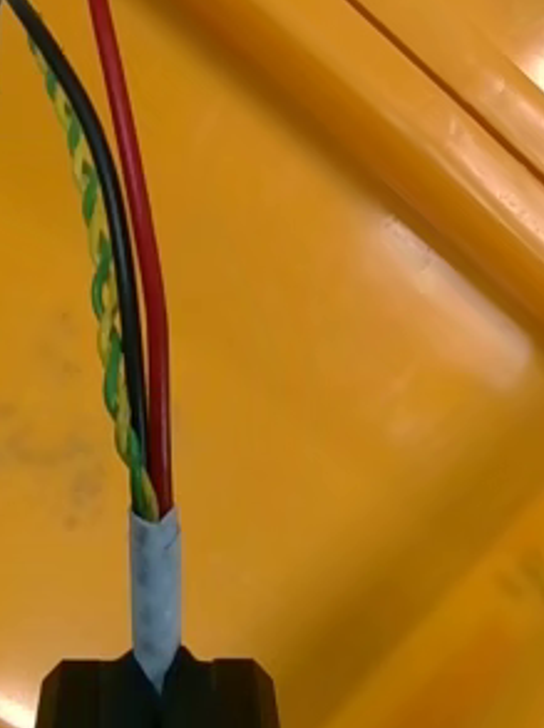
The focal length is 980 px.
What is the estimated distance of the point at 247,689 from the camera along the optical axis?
0.337 feet

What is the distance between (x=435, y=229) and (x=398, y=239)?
0.040 ft

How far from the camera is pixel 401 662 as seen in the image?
0.374 meters

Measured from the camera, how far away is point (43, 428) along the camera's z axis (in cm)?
31.6

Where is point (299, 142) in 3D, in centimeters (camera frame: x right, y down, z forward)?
(0.9, -6.9, 30.1)

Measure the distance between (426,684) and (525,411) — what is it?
3.90 inches

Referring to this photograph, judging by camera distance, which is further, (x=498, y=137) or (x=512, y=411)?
(x=512, y=411)

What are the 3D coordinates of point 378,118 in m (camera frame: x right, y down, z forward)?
(0.027, -0.061, 0.241)

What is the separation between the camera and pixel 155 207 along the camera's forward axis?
297 mm

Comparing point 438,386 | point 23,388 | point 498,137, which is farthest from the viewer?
point 438,386

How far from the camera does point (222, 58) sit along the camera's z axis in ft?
0.935

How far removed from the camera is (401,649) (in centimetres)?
37.5

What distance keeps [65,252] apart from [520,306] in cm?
15.1

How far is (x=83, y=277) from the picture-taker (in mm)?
300

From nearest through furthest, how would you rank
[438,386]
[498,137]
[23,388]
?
[498,137], [23,388], [438,386]

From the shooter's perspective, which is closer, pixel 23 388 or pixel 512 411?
pixel 23 388

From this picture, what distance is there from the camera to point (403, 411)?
1.129 ft

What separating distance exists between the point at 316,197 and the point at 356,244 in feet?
0.069

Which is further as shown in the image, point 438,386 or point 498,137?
point 438,386

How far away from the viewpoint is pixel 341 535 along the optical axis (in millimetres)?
356

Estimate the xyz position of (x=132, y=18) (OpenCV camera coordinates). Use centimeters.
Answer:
(-4.0, -10.1, 27.5)

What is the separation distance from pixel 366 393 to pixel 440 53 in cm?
13.3

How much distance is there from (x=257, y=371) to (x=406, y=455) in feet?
0.205
